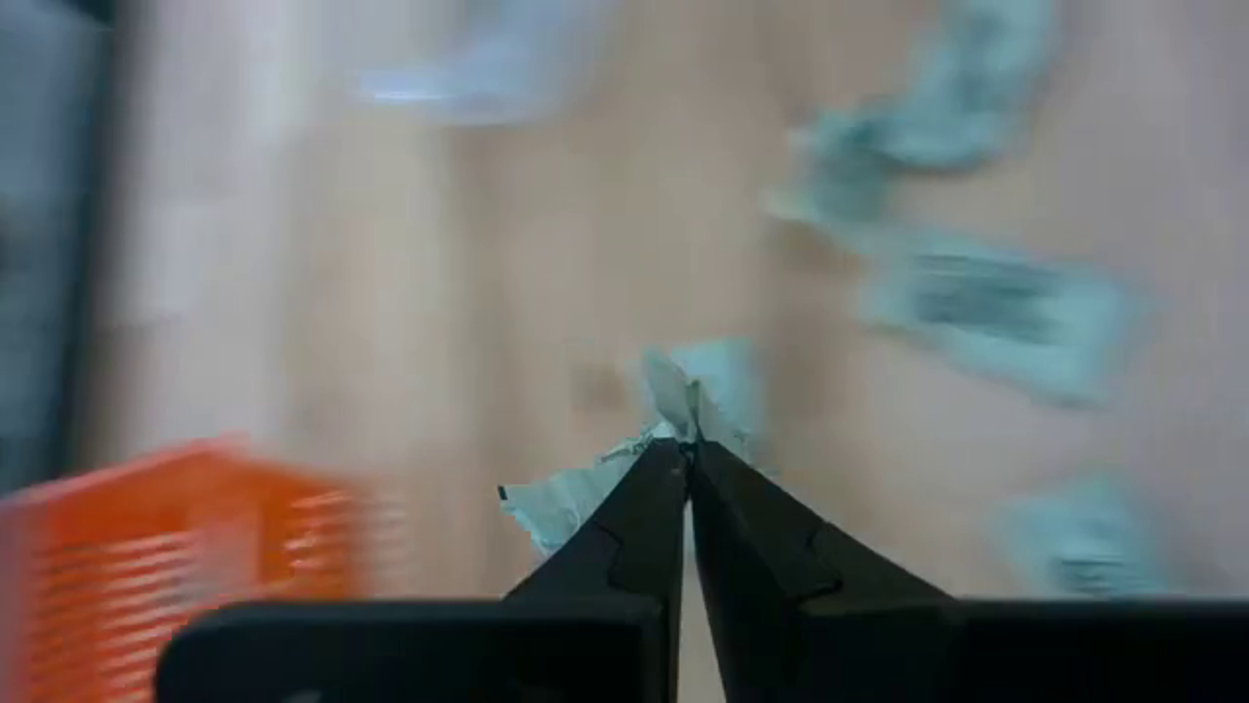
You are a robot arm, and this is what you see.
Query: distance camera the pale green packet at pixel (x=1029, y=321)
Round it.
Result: About 16 cm.
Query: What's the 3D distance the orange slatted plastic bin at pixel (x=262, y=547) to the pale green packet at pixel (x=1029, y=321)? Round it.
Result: 23 cm or so.
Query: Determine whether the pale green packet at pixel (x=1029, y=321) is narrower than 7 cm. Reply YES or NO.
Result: YES.
